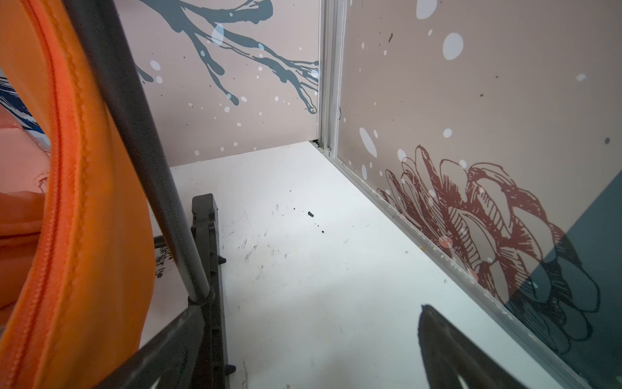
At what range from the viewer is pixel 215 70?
1.329 feet

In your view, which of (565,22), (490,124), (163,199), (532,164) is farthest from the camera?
(490,124)

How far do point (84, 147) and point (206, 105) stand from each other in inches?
15.61

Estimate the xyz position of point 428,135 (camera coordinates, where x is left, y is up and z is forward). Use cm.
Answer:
(-15.6, 6.9, 28.4)

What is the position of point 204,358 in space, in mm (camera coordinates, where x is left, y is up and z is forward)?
(76, -113, 159)

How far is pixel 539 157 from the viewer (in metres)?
0.19

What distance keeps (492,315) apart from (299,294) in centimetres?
18.5

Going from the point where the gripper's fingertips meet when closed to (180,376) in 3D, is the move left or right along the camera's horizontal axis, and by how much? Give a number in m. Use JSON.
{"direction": "left", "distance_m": 0.049}

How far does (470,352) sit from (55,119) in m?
0.15

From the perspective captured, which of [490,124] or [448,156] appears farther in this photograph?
[448,156]

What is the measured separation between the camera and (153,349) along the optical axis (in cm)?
6.9

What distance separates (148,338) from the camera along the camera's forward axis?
189 mm

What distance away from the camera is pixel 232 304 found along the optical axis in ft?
0.70

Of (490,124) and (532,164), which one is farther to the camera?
(490,124)

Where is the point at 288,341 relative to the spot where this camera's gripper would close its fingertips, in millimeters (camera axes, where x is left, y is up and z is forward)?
(18, -69, 93)

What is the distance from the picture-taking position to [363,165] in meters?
0.45

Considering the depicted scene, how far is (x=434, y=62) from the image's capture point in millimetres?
250

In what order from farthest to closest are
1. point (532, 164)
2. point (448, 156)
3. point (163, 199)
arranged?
point (448, 156), point (532, 164), point (163, 199)

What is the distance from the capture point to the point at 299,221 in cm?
30.4

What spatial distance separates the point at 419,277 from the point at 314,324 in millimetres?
125

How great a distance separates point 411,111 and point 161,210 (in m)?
0.31

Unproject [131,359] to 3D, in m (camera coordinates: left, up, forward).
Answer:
(0.054, -0.047, 0.066)

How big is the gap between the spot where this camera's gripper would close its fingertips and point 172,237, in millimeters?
107

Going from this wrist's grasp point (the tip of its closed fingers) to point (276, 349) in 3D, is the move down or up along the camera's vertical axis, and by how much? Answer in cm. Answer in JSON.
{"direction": "down", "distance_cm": 7.2}

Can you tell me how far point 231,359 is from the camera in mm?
177

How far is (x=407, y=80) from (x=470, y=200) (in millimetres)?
164

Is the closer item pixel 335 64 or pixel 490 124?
pixel 490 124
